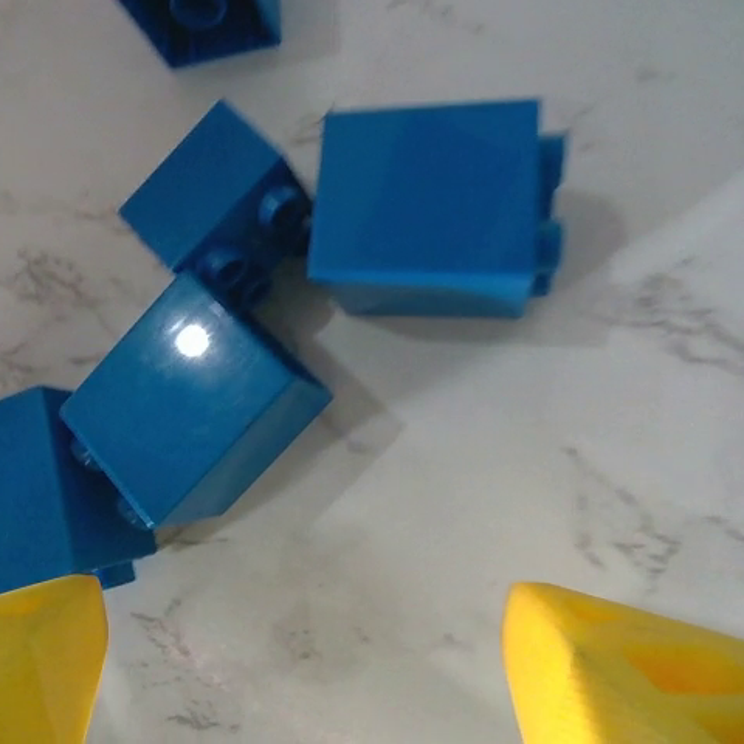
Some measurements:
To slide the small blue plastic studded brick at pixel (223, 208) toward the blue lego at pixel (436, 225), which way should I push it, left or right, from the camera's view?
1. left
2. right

2

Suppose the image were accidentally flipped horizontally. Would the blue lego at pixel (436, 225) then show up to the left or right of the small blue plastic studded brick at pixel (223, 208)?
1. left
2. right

1

